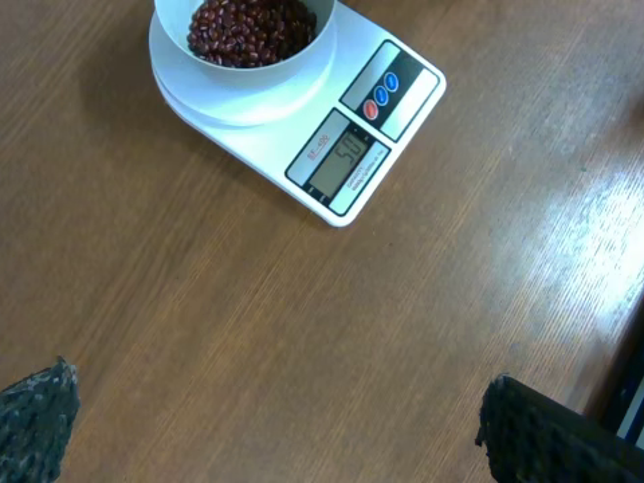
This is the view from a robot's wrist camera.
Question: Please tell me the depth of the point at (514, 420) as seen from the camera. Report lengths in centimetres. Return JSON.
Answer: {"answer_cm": 9.1}

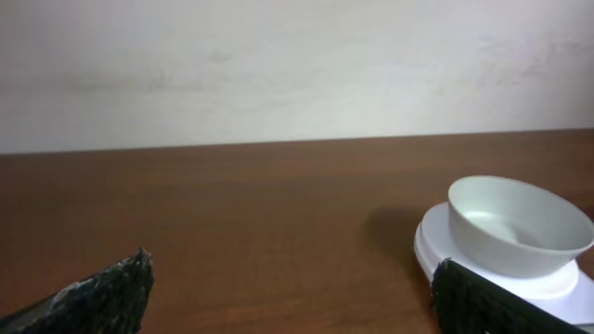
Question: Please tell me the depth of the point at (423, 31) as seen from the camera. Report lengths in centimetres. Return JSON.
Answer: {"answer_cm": 56.9}

